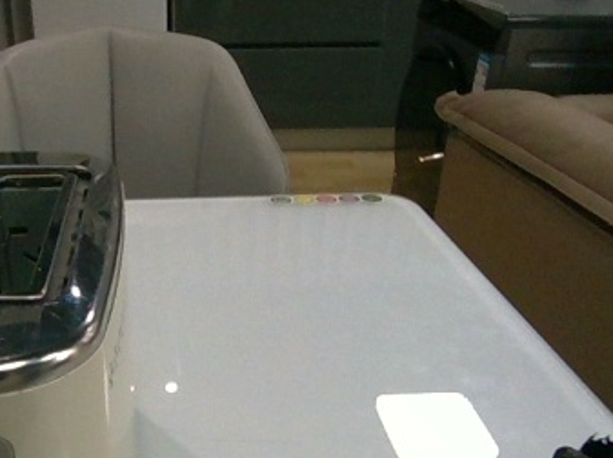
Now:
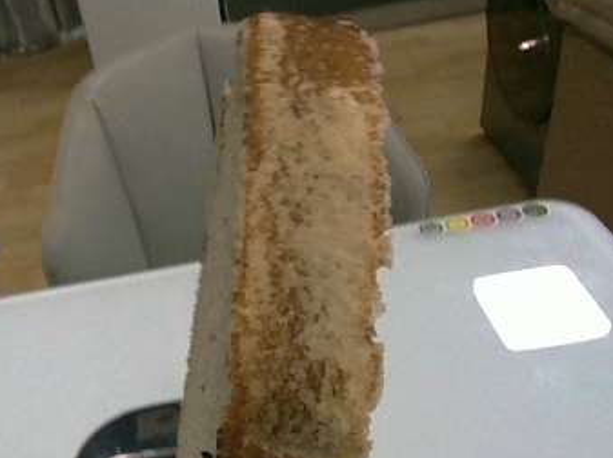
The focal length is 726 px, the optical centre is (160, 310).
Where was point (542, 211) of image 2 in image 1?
[378, 199]
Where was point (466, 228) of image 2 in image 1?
[311, 203]
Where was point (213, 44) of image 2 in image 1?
[123, 43]
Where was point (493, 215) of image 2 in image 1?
[336, 197]
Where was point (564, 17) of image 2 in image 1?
[448, 120]
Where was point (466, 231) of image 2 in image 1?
[310, 205]
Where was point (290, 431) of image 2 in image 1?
moved
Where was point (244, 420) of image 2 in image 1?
moved
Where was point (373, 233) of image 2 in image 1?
moved
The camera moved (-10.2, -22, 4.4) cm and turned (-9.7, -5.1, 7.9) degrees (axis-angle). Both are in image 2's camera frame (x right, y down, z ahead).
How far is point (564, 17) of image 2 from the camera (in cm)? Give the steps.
Match in image 1: (448, 120)
Lens distortion: small
Without the rotation = (448, 120) rotated by (9.7, 5.1, -7.9) degrees = (507, -78)
Shift in y = -78 - 17 = -95 px
Pixels from centre = -78 - 310 = -388 px
Depth = (focal length × move down - pixels from centre × move ahead) / shift = (726 × (-22) - (-388) × 4.4) / (-95) = (-15972 - (-1707.2)) / (-95) = -14264.8 / (-95) = 150.2 cm
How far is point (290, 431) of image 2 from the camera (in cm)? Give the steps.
Match in image 1: it moved, so can't triangulate
Estimated depth ≈ 7.0 cm
